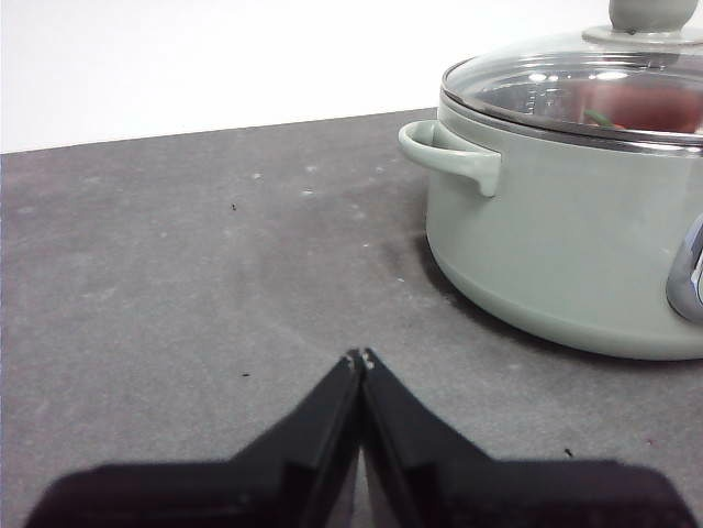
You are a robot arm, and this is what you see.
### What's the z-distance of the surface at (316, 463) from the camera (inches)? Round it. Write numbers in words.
Three inches.

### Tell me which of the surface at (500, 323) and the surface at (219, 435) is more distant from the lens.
The surface at (500, 323).

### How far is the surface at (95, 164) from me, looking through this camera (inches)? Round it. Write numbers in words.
Twenty-five inches.

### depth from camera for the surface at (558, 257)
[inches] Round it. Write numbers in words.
Ten inches.

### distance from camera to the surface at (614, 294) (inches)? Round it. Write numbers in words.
Ten inches.

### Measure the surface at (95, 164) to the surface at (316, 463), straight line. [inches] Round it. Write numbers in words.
Twenty-six inches.

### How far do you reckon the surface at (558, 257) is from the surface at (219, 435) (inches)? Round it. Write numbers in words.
Eight inches.

